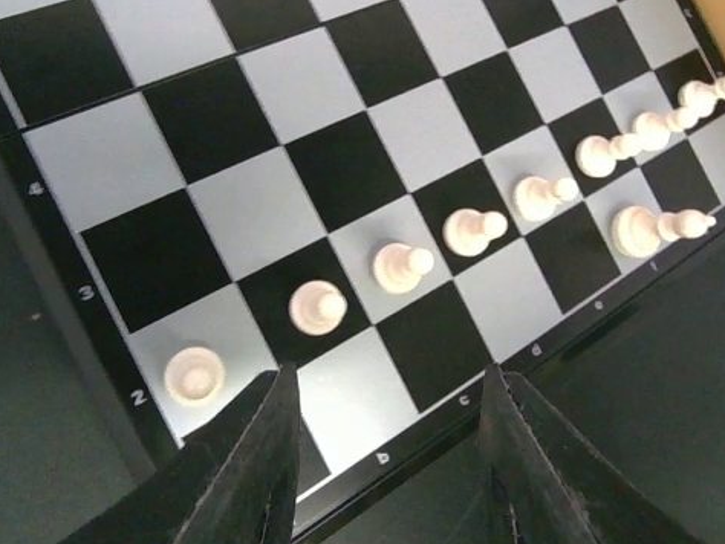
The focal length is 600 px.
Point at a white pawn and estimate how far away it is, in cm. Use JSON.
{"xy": [403, 265], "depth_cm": 18.0}
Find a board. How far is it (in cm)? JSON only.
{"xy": [236, 55], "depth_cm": 18.8}
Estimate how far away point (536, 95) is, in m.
0.224
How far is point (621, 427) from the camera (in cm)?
22.9
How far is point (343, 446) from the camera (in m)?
0.176
